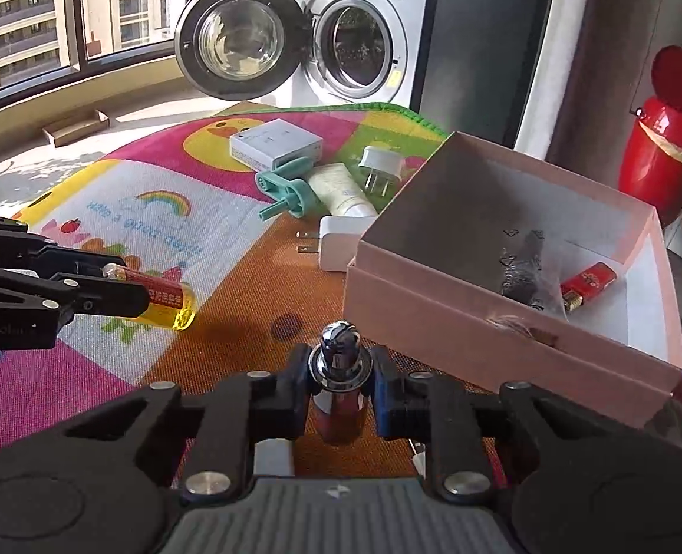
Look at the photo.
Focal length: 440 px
Q: Taking depth into account, what's the distance between the spot at <218, 313> and the spot at <224, 402>, in millimeters? Roughly is fine. Leave out the unit.
A: 201
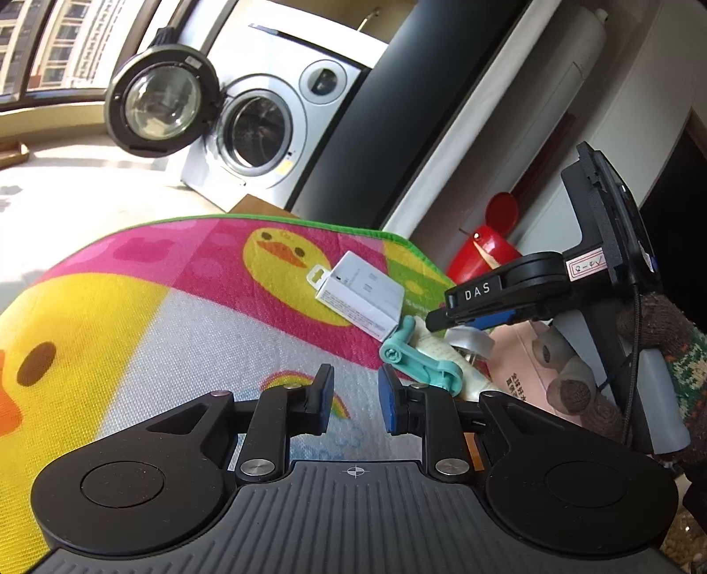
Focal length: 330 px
Q: Taking depth into account, what's the distance between the spot at <332, 291> and the spot at <329, 95>, in millimeters? Roughly is fine. Leave out the unit.
A: 1088
